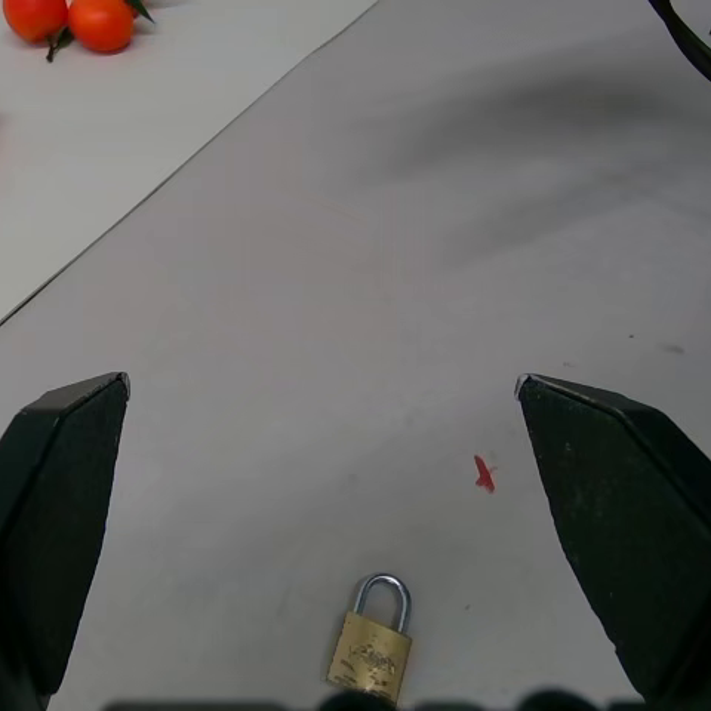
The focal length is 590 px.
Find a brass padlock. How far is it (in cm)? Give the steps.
Location: (369, 659)
Endpoints: (344, 624), (410, 645)
Size in pixels = √((410 − 344)² + (645 − 624)²) = 69 px
Physical size ≈ 2.2 cm
Depth = focal length × physical size / size in pixels = 590 × 2.2 / 69 = 18.8 cm
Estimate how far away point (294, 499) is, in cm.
21.7
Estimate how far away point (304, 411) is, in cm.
24.0
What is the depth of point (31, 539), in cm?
6.5
